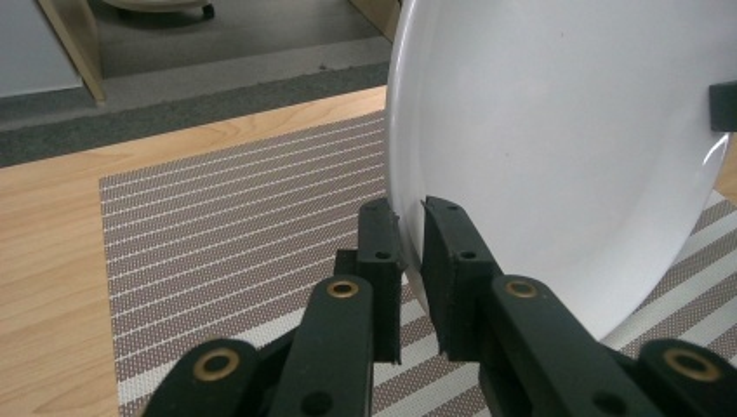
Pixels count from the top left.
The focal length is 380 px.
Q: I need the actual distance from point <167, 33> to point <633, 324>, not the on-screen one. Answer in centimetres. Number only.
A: 177.9
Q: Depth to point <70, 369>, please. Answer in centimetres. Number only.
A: 18.7
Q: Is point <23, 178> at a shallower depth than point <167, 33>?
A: Yes.
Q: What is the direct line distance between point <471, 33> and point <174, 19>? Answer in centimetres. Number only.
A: 184.3
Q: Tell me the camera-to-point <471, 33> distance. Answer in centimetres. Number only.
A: 11.7
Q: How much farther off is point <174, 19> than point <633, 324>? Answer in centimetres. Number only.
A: 134.2
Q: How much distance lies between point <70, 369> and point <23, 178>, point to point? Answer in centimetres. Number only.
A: 15.4
